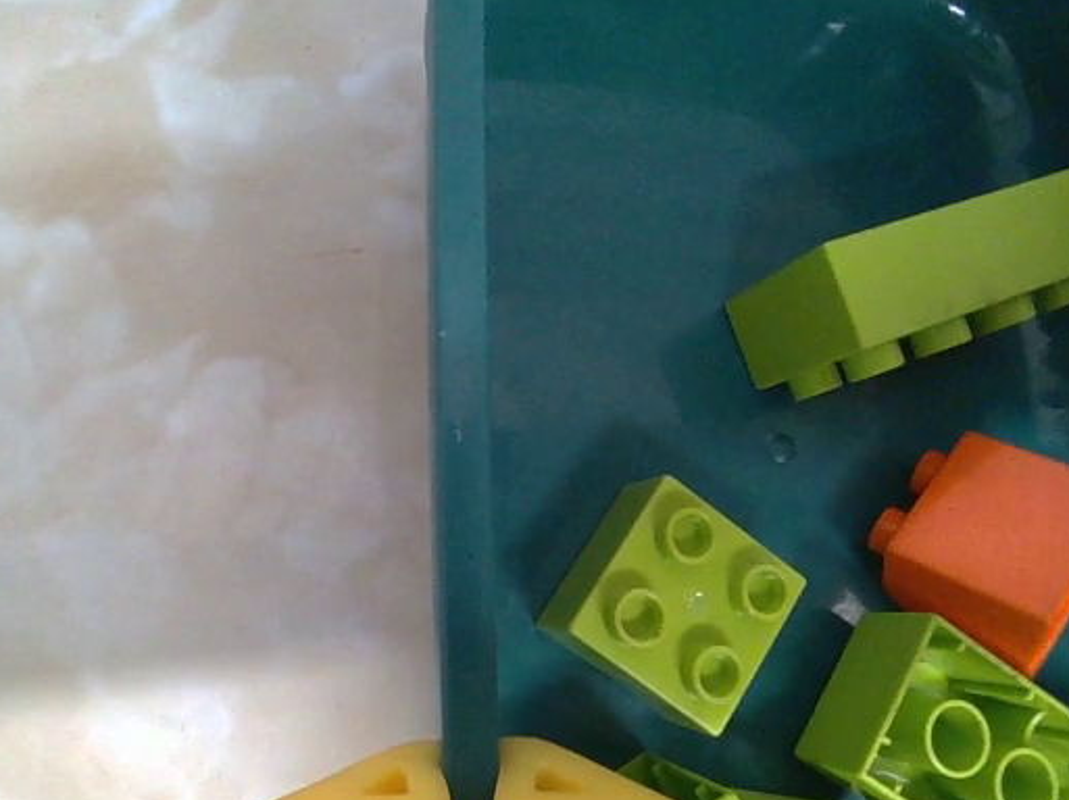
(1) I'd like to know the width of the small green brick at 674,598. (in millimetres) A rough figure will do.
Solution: 34 mm
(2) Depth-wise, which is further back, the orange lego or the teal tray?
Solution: the teal tray
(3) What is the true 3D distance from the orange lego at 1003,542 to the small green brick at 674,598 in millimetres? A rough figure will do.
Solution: 63 mm
